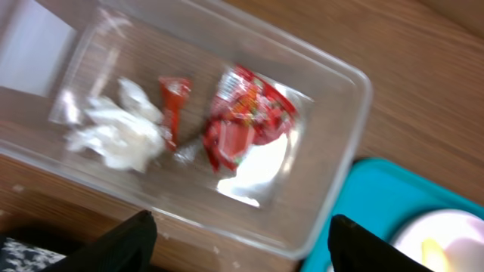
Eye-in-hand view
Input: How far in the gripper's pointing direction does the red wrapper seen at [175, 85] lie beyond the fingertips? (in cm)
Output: About 21.5 centimetres along the axis.
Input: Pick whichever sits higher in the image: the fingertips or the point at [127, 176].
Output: In the image, the point at [127, 176] appears higher than the fingertips.
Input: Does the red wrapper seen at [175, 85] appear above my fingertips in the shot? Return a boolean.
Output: True.
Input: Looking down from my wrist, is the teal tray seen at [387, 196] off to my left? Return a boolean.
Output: false
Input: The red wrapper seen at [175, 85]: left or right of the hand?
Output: Left, I think.
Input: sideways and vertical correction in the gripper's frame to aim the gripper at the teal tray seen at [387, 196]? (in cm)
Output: You'd move 19.6 centimetres to the right and 14.6 centimetres down.
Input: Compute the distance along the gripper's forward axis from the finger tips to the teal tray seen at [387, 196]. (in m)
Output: 0.191 metres in the pointing direction.
